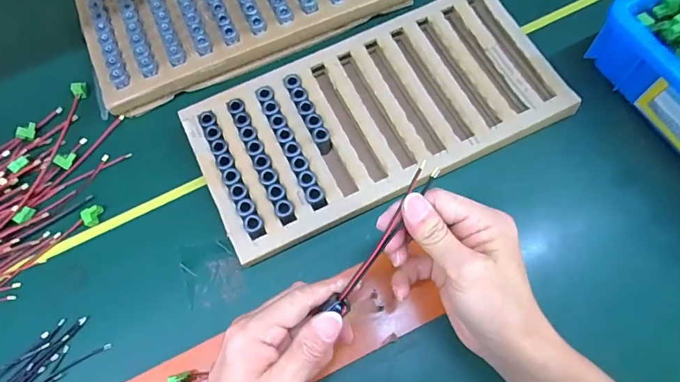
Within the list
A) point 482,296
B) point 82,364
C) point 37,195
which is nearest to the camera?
point 482,296

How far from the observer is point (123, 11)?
1.532ft

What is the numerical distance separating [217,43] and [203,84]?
4.7 centimetres

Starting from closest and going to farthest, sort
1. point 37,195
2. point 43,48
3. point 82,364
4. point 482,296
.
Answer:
point 482,296, point 82,364, point 37,195, point 43,48

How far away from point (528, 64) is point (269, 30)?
0.275 meters

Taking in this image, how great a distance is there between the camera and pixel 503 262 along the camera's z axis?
27.4 cm

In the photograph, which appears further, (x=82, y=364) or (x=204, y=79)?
(x=204, y=79)

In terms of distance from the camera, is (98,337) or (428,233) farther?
(98,337)

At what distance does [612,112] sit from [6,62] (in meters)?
0.745

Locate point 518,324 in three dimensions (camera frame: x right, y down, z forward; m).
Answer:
(0.115, 0.087, 0.271)

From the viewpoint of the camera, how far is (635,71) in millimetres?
405

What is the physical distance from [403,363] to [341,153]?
0.655ft

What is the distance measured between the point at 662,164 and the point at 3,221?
648 mm

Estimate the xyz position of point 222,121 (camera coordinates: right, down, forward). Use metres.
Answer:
(-0.118, -0.070, 0.418)

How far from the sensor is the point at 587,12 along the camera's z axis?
48.3 cm

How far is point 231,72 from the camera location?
1.524 ft

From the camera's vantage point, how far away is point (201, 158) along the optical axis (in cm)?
41.0

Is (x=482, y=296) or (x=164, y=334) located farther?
(x=164, y=334)

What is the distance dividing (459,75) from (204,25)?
0.930 feet

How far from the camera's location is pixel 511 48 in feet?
1.461

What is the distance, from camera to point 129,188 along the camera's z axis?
435 mm

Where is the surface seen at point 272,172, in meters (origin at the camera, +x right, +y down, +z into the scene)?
(-0.065, -0.017, 0.395)

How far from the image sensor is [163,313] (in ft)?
1.263
